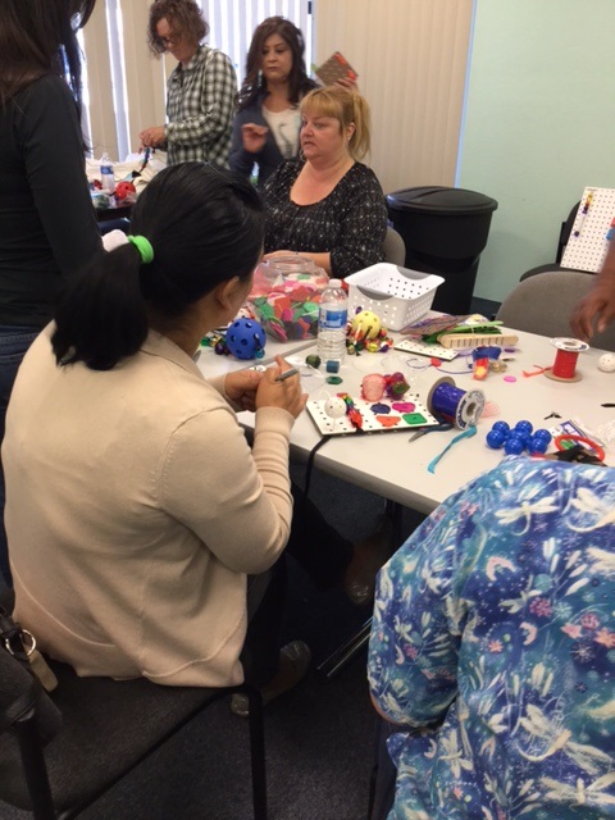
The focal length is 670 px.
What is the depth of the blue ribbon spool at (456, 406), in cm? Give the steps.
Endpoints: (428, 394), (480, 416)
Real size: about 11.3 cm
Size in the image = sqrt((480 - 428)^2 + (416 - 394)^2) = 56 px
Depth = focal length * real size / size in the image = 670 * 11.3 / 56 = 135.2 cm
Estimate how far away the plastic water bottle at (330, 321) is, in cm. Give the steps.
Endpoints: (331, 279), (325, 364)
Real size: about 20.9 cm
Size in the image = sqrt((331 - 325)^2 + (364 - 279)^2) = 85 px
Depth = focal length * real size / size in the image = 670 * 20.9 / 85 = 164.7 cm
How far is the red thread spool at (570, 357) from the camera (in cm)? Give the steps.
Endpoints: (572, 338), (562, 381)
Real size: about 10.4 cm
Size in the image = sqrt((572 - 562)^2 + (381 - 338)^2) = 44 px
Depth = focal length * real size / size in the image = 670 * 10.4 / 44 = 158.4 cm
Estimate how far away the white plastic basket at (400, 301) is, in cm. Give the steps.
Endpoints: (344, 280), (444, 280)
Real size: about 28.1 cm
Size in the image = 444 - 344 = 100 px
Depth = focal length * real size / size in the image = 670 * 28.1 / 100 = 188.3 cm
